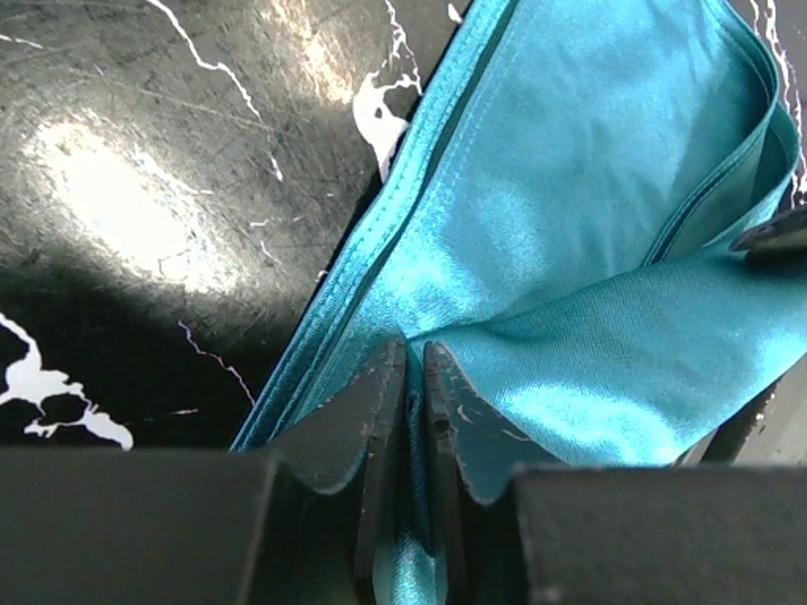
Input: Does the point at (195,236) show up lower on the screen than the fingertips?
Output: No.
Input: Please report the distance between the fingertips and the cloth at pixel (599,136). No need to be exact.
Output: The cloth at pixel (599,136) is 9 cm away.
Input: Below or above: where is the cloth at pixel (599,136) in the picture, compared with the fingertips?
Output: In the picture, the cloth at pixel (599,136) is above the fingertips.
